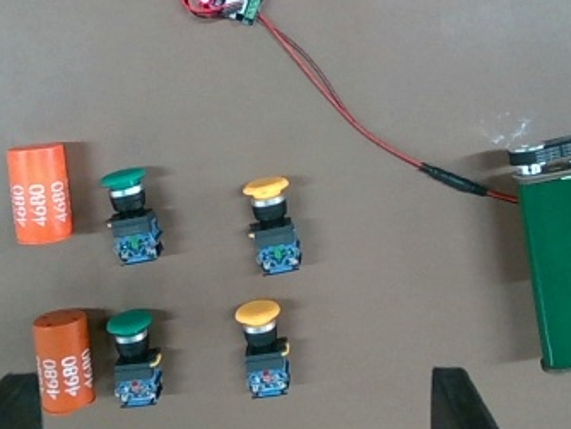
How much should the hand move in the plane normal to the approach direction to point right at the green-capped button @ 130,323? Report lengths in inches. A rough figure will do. You'd move 5 in to the left and 5 in down.
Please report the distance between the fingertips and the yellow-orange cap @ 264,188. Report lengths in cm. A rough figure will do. Distance is 39 cm.
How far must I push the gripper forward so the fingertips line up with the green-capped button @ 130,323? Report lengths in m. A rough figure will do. 0.40 m.
